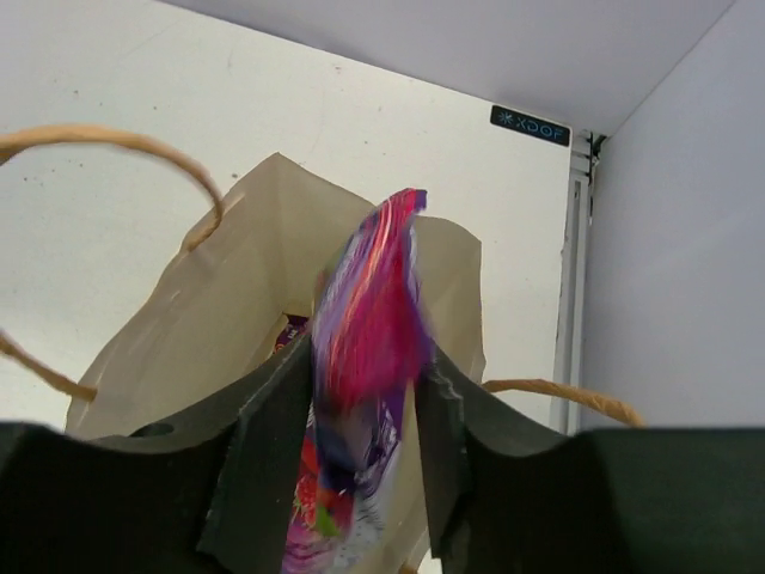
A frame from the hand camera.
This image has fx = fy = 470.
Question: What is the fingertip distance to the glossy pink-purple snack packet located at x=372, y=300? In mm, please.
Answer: 27 millimeters

